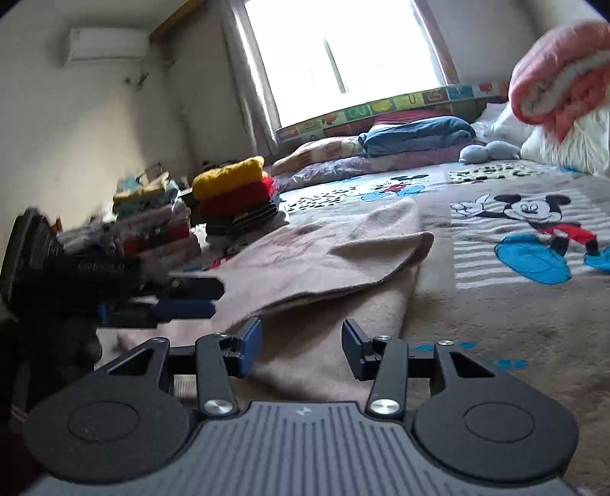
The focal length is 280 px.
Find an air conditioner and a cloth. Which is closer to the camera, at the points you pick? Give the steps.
Air conditioner: at (130, 44), depth ≈ 153.1 cm
Cloth: at (236, 202), depth ≈ 67.6 cm
Compare the depths: 67.6 < 153.1
Closer to the camera: cloth
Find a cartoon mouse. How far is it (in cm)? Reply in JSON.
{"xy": [543, 264], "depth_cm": 21.6}
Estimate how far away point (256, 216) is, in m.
0.677
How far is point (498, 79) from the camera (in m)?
1.147
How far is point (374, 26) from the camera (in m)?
1.389
